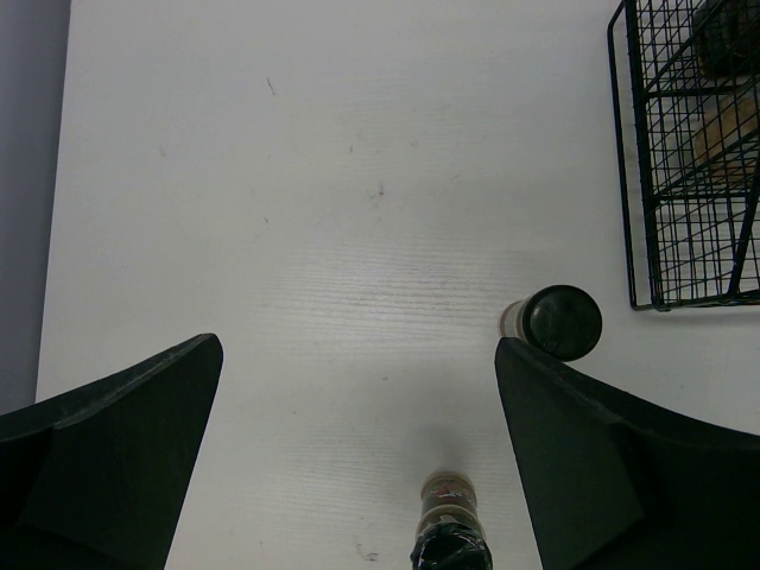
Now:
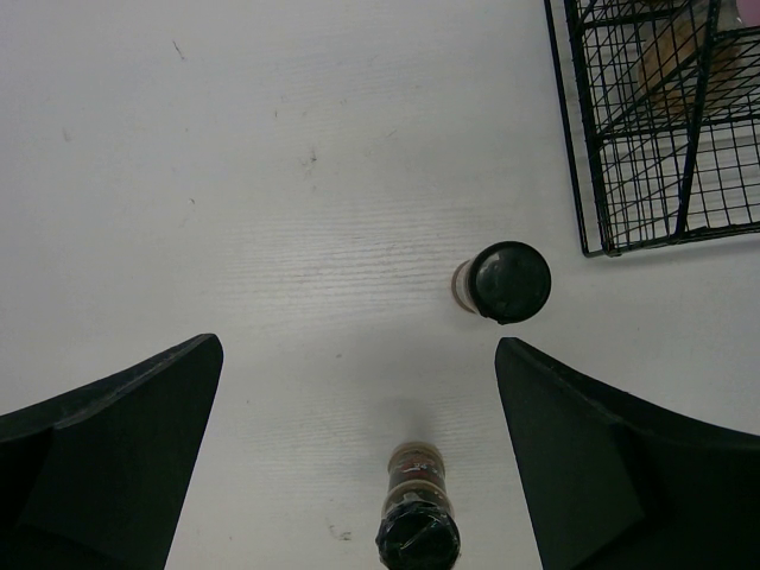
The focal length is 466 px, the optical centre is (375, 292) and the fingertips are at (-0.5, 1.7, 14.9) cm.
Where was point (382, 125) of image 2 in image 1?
[448, 168]
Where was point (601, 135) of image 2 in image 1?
[658, 196]
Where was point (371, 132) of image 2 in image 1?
[437, 173]
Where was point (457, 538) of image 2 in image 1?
[490, 565]
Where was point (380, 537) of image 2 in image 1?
[415, 554]
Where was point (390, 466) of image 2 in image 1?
[423, 491]
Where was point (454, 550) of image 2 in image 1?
out of view
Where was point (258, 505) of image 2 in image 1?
[291, 514]
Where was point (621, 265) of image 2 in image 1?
[669, 321]
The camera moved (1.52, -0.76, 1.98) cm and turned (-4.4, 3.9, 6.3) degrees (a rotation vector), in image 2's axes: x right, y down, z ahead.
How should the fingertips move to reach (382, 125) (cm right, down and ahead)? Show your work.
In image 1: (448, 168)
Lens distortion: small
Corrected for the turn = (448, 168) rotated by (4.4, -3.9, -6.3) degrees = (401, 124)
Disparity in x = 401 - 382 = 19 px
Pixels from centre = 401 - 375 = 26 px
Depth = (focal length × move right - pixels from centre × move ahead) / disparity = (466 × 1.52 - 26 × 1.98) / 19 = (708.32 - 51.48) / 19 = 656.84 / 19 = 34.6 cm
Right of the camera = (x - centre x) × depth / focal length = (382 - 375) × 34.6 / 466 = 0.5 cm
Down from the camera = (y - centre y) × depth / focal length = (125 - 292) × 34.6 / 466 = -12.4 cm
From the fingertips = (right, down, depth) - fingertips = (0.5, -12.4, 34.6) - (-0.5, 1.7, 14.9) = (1.0, -14.1, 19.7) cm
Would closing now pinch that exact spot? no
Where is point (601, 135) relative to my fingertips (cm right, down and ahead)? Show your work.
In image 1: (658, 196)
Lens distortion: small
Corrected for the turn = (658, 196) rotated by (4.4, -3.9, -6.3) degrees = (608, 134)
Disparity in x = 608 - 601 = 7 px, too small to triangulate
Depth ≈ 28.6 cm
Right of the camera ≈ 14.1 cm
Down from the camera ≈ -9.7 cm
From the fingertips = (right, down, depth) - fingertips = (14.1, -9.7, 28.6) - (-0.5, 1.7, 14.9) = (14.6, -11.4, 13.7) cm
Would closing now pinch that exact spot? no
